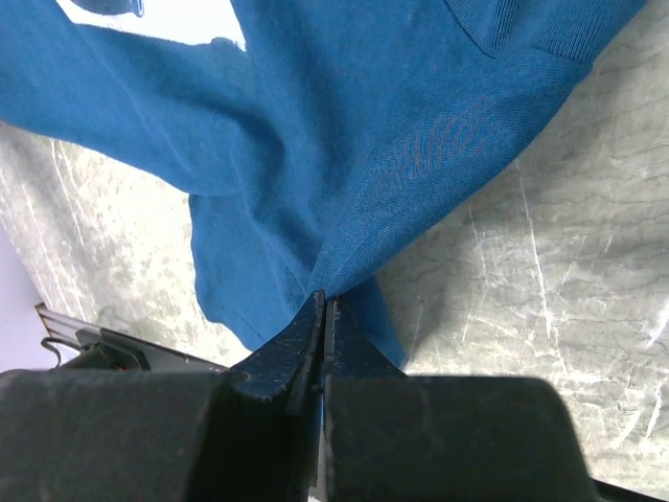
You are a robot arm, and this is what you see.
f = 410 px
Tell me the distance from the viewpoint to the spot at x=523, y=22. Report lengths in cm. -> roughly 13.1 centimetres
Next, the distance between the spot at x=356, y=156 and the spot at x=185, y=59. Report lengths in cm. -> roughly 12.4 centimetres
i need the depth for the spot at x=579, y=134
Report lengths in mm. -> roughly 140 millimetres
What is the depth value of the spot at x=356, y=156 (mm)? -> roughly 188 millimetres
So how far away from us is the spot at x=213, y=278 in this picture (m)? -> roughly 0.300 metres
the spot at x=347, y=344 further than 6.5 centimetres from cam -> yes
